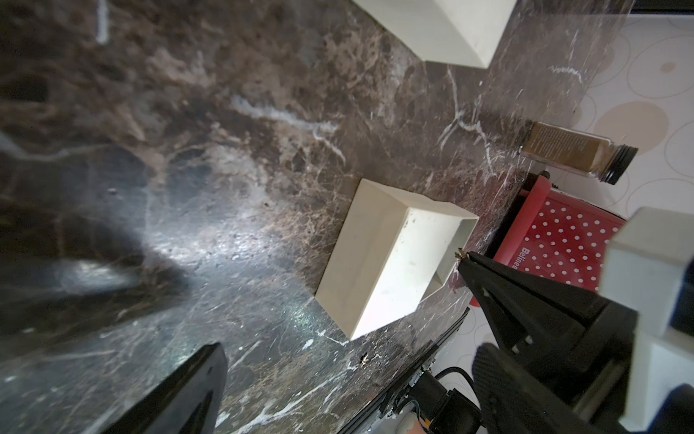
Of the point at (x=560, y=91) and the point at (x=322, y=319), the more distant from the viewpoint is the point at (x=560, y=91).
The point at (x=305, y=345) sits 18.4 centimeters from the camera.
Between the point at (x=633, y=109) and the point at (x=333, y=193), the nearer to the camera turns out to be the point at (x=333, y=193).
